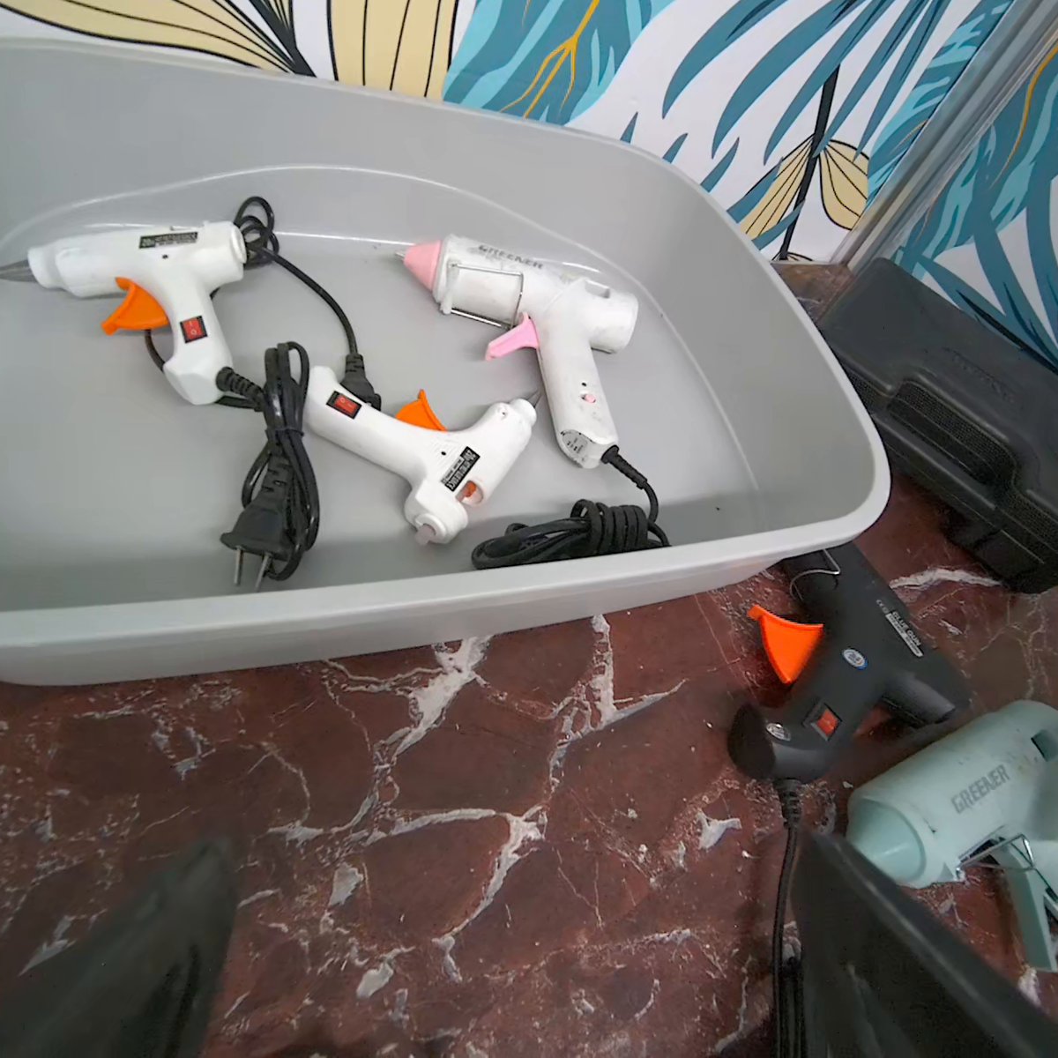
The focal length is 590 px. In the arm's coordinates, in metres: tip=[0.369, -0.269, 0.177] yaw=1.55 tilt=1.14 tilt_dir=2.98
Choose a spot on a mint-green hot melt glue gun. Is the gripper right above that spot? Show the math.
Mint-green hot melt glue gun: at (969, 807)
Where the gripper would land: (383, 944)
Gap right in the picture ≈ 0.258 m
Gap up in the picture ≈ 0.051 m
Picture right, in the arm's axes = (cos(yaw), sin(yaw)) = (cos(1.55), sin(1.55)) = (0.021, 1.000)
Picture up, in the arm's axes = (-sin(yaw), cos(yaw)) = (-1.000, 0.021)
Move = gap right · picture right + gap up · picture up = 0.258 · (0.021, 1.000) + 0.051 · (-1.000, 0.021) = (-0.046, 0.259) m
Goal = tip + move = (0.369, -0.269) + (-0.046, 0.259) = (0.323, -0.010) m
Distance to move = √((-0.046)² + 0.259²) = 0.263 m
Lined up (within 0.02 m)? 0.263 ≥ 0.02, so no
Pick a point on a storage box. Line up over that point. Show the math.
Storage box: at (126, 630)
Where the gripper would land: (383, 944)
Gap right in the picture ≈ -0.090 m
Gap up in the picture ≈ 0.060 m
Picture right, in the arm's axes = (cos(yaw), sin(yaw)) = (cos(1.55), sin(1.55)) = (0.021, 1.000)
Picture up, in the arm's axes = (-sin(yaw), cos(yaw)) = (-1.000, 0.021)
Move = gap right · picture right + gap up · picture up = -0.090 · (0.021, 1.000) + 0.060 · (-1.000, 0.021) = (-0.062, -0.089) m
Goal = tip + move = (0.369, -0.269) + (-0.062, -0.089) = (0.307, -0.358) m
Distance to move = √((-0.062)² + (-0.089)²) = 0.108 m
Lined up before the move (within 0.02 m)? 0.108 ≥ 0.02, so no
